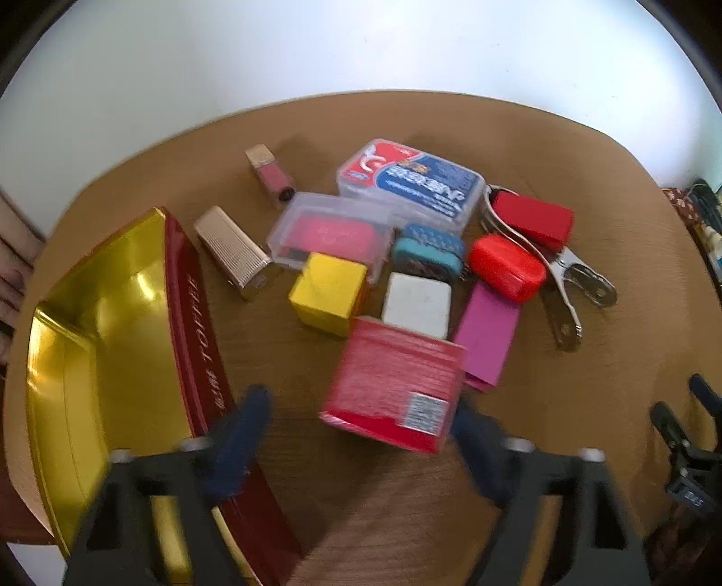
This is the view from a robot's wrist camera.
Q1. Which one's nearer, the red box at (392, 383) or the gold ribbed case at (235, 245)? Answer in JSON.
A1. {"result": "red box"}

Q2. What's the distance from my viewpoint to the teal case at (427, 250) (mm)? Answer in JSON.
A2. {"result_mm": 130}

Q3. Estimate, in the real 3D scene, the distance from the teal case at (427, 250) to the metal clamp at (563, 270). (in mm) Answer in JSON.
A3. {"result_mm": 91}

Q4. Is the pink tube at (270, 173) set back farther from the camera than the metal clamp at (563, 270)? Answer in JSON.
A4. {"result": true}

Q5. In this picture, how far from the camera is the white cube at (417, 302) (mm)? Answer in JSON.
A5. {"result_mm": 117}

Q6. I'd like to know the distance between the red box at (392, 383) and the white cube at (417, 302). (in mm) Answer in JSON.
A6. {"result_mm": 42}

